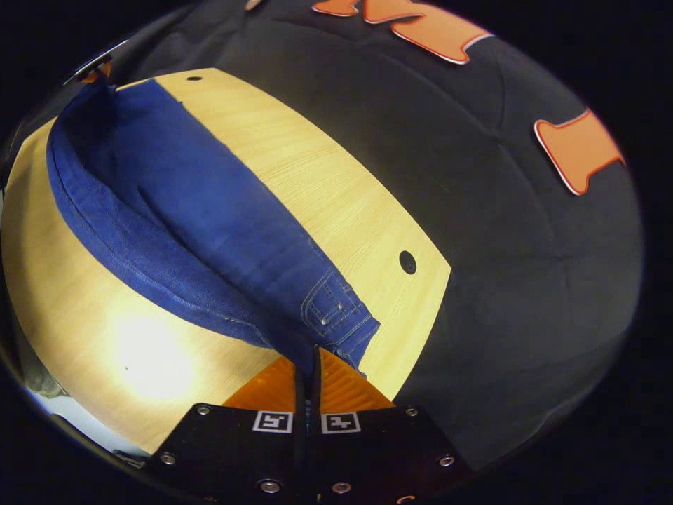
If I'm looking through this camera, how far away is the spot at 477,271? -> 480 millimeters
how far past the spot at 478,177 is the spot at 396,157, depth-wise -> 75 millimeters
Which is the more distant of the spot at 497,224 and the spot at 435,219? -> The spot at 435,219
